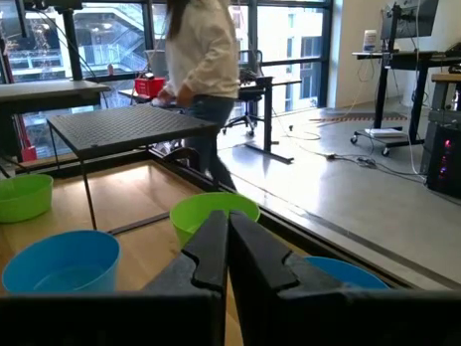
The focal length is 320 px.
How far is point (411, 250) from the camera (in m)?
1.87
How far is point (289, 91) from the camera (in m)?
5.10
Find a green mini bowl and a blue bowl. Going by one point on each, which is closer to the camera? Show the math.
Green mini bowl: at (191, 211), depth ~ 47.4 cm
Blue bowl: at (68, 264), depth ~ 39.5 cm
Compare the depths: 39.5 < 47.4
Answer: blue bowl
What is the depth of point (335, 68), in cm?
511.4
